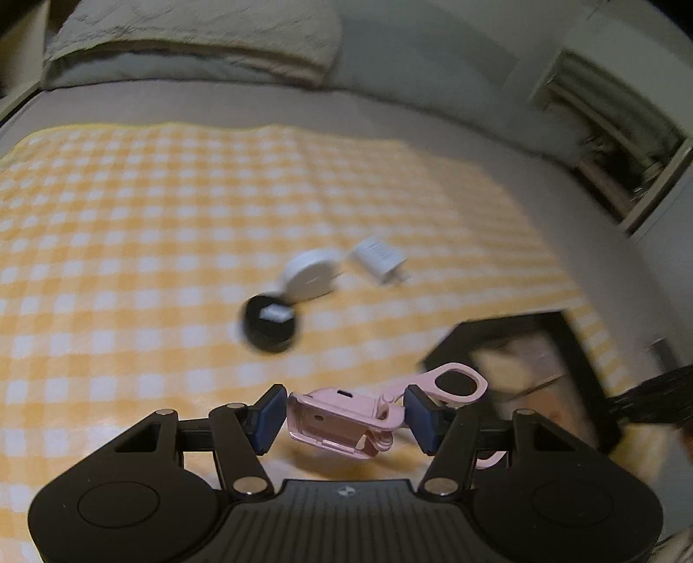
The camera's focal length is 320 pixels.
the white charger plug at (379,259) camera range:
33 cm
depth excess of the white round case at (310,275) over the spot at pixel (493,446):
18 cm
the black round tin at (271,328) z-depth:
25 cm
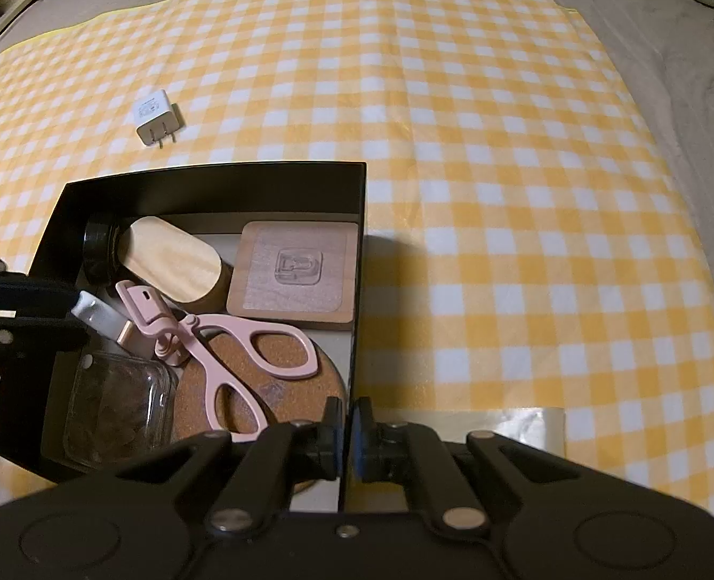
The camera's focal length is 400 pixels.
the black box at (215,180) camera range:
21 cm
depth excess of the cloth at (476,151) over the white round tape measure at (100,319):
10 cm
the pink eyelash curler at (202,355) z-depth:
20 cm
